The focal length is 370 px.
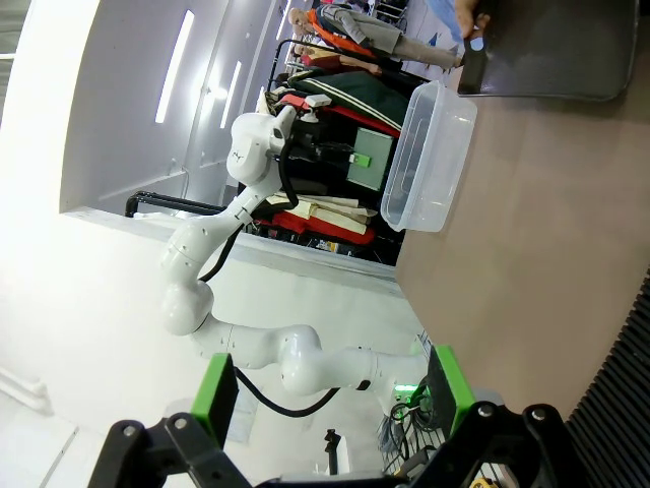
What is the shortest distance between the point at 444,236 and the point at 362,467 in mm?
825

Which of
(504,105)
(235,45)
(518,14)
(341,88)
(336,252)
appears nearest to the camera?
(518,14)

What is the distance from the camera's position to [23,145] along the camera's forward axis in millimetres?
1679

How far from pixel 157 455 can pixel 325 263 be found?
211.0cm

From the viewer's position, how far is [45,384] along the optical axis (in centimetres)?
223.2

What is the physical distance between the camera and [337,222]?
2075 mm

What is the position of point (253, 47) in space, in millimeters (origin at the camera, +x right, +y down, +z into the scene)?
(-1244, -3537, 5582)

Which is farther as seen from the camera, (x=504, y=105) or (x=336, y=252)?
(x=336, y=252)

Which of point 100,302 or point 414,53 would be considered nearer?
point 100,302

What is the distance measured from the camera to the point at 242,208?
0.86 meters

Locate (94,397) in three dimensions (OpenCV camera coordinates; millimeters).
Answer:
(-1753, 1097, 2256)

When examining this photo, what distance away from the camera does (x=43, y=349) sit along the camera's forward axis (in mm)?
2127

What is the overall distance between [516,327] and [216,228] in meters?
0.65

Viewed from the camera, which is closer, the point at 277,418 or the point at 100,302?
the point at 100,302

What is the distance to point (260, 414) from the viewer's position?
225.3 cm

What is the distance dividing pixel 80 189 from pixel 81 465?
2.09m

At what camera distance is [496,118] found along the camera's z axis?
2.005 feet

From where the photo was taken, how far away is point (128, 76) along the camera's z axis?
2183mm

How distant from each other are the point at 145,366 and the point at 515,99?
7.957ft

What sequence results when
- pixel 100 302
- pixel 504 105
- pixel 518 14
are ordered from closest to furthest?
pixel 518 14 → pixel 504 105 → pixel 100 302

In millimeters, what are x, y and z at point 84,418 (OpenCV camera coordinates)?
(-1977, 1360, 2339)

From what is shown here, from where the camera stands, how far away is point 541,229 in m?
0.43

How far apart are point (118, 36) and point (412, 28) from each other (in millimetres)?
4543
